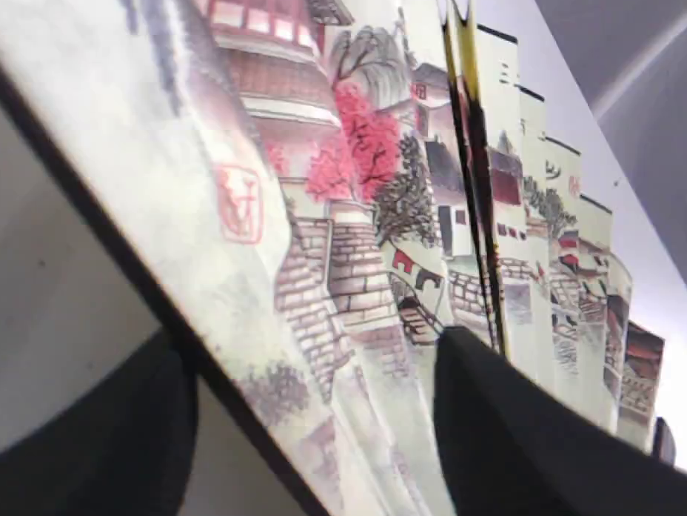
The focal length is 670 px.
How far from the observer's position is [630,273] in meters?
0.51

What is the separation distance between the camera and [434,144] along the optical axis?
0.899 ft

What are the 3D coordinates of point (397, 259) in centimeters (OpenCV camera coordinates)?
(1.8, 0.1, 23.0)

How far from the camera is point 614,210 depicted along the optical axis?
50.9 cm

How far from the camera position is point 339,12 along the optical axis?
8.68 inches

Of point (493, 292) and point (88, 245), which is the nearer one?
point (88, 245)

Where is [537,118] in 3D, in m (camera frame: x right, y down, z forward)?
(0.115, -0.083, 0.400)

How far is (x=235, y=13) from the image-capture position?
0.18m

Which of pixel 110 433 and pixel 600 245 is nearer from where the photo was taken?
pixel 110 433

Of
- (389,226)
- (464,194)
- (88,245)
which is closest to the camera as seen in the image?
(88,245)

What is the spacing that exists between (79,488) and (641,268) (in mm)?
543

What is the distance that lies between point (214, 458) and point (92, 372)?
38 millimetres

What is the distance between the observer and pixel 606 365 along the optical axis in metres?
0.42

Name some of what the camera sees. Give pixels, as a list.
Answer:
- fan (315, 173)

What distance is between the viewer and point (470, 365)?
0.335 feet

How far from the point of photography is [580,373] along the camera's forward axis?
38.0 cm

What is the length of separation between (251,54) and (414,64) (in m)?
0.11

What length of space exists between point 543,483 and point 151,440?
0.166 feet
